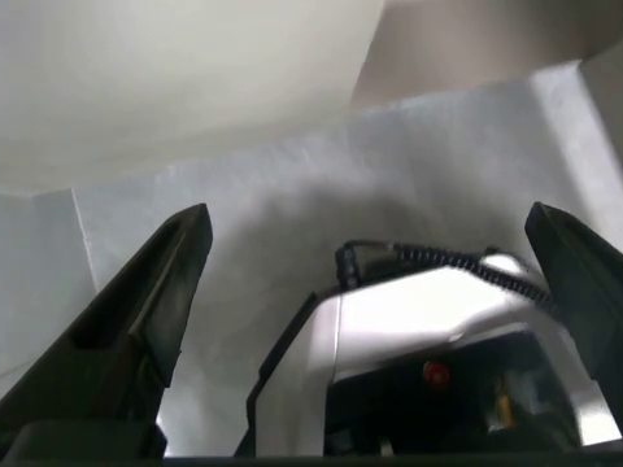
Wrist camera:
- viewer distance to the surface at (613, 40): 21 inches
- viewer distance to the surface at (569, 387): 19 inches
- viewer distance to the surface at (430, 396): 19 inches
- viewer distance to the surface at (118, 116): 14 inches
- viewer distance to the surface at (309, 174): 28 inches
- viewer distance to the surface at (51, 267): 24 inches
